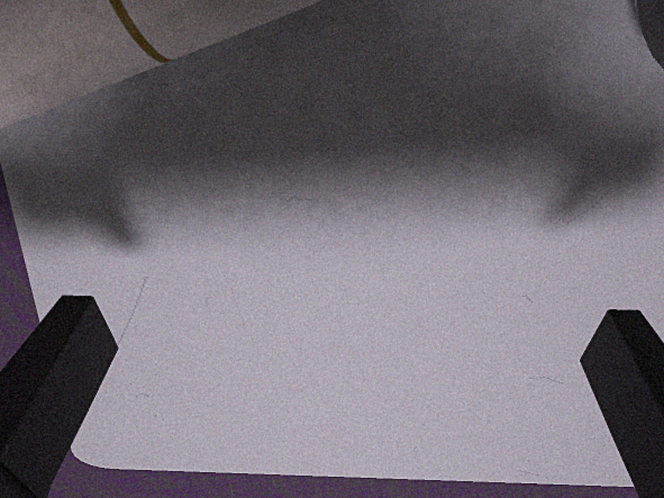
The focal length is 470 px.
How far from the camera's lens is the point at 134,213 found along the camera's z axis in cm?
11.5

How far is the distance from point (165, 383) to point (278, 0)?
13.3cm

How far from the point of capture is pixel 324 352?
0.510 ft

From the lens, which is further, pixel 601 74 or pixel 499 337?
pixel 499 337

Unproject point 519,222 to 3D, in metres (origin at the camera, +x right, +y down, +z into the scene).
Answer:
(0.050, -0.007, 0.123)

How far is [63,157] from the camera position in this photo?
10.4cm

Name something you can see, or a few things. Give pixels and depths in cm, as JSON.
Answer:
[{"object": "marker", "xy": [128, 17], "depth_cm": 6.9}]

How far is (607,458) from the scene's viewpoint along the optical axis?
223 mm

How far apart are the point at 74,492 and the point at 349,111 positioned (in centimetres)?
21.8

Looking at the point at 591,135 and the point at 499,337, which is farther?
the point at 499,337

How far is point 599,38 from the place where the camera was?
92 mm

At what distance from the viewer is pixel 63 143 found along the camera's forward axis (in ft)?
0.34

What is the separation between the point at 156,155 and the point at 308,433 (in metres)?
0.13

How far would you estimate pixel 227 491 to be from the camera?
22.5 centimetres

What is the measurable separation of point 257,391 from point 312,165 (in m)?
0.10

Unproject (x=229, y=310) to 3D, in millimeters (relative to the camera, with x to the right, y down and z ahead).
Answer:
(-30, 18, 140)

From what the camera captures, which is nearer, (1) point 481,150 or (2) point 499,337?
(1) point 481,150

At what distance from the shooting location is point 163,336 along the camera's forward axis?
0.15 m
